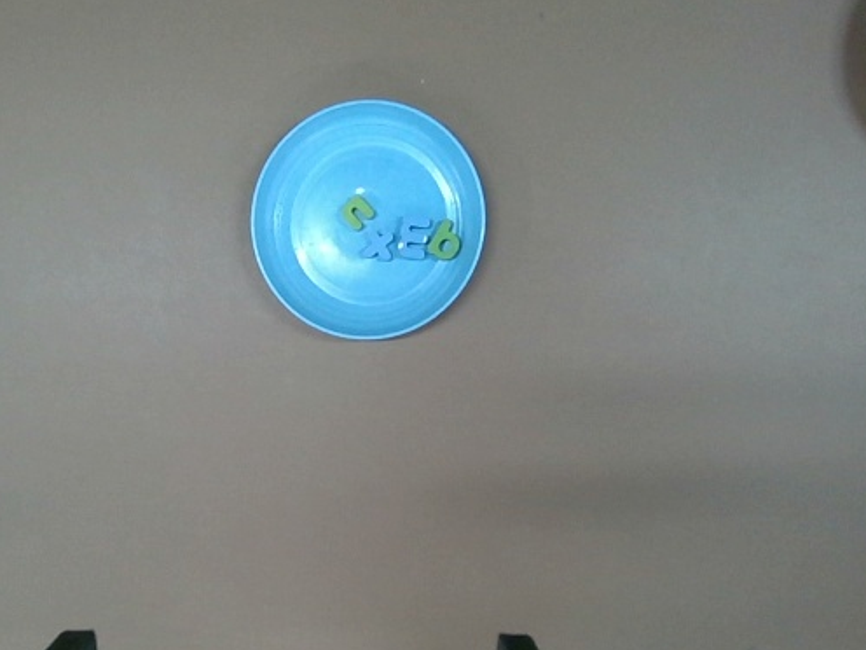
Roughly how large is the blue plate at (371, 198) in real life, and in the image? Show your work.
Real span ≈ 19.9 cm
Edge pixels: (368, 100), (368, 338)
Span in the image = 338 - 100 = 238 px
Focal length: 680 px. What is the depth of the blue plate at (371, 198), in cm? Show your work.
Depth = focal length · real span / span in the image = 680 · 19.9 / 238 = 56.9 cm
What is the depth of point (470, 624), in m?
0.642
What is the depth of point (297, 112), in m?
0.591
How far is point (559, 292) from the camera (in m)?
0.596
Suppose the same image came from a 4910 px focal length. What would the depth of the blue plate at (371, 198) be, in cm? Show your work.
Depth = focal length · real span / span in the image = 4910 · 19.9 / 238 = 410.5 cm
